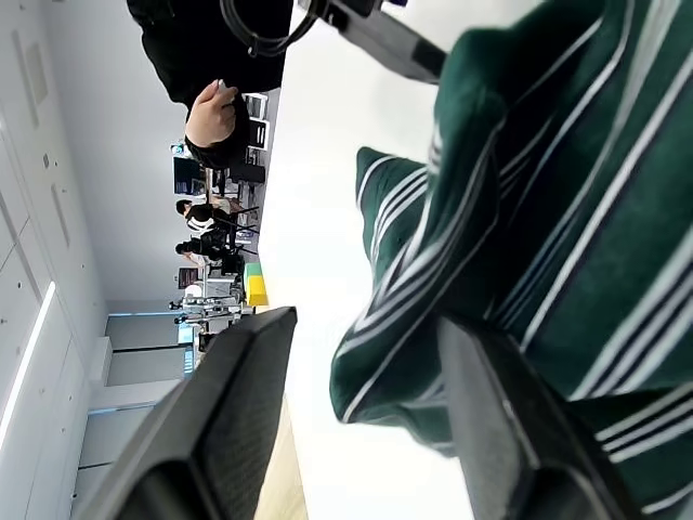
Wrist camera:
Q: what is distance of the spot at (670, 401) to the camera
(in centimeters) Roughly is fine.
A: About 8 centimeters.
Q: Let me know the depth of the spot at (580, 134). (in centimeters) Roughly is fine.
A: About 8 centimeters.
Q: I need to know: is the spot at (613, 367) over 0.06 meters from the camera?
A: Yes.
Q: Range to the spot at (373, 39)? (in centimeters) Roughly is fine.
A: About 15 centimeters.
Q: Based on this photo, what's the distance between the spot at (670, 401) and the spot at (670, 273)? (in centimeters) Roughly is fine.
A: About 3 centimeters.
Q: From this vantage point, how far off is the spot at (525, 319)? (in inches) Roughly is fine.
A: About 3 inches.
